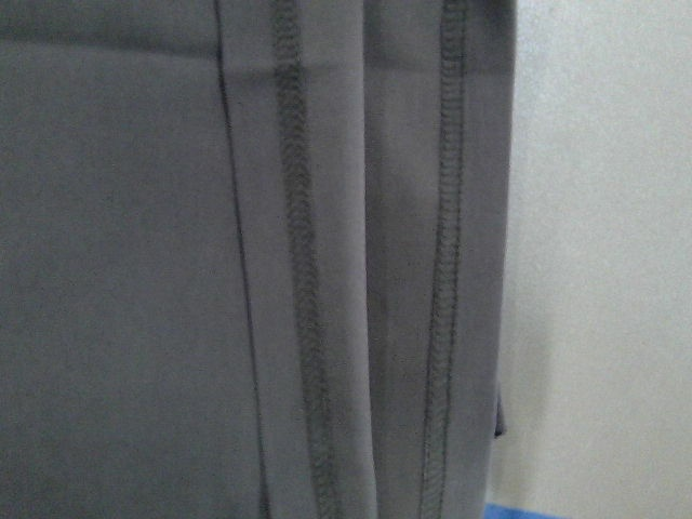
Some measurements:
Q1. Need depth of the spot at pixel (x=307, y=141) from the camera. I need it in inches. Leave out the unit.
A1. 5.7

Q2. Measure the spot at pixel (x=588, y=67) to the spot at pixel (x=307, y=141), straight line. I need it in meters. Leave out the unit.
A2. 0.097

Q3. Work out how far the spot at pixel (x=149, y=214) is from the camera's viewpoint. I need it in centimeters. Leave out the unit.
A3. 14.3

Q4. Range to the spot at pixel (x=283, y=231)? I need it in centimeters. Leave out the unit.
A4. 14.4

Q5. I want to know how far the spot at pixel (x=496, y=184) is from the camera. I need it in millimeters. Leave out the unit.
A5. 155

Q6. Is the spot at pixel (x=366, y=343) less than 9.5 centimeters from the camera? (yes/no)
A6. no

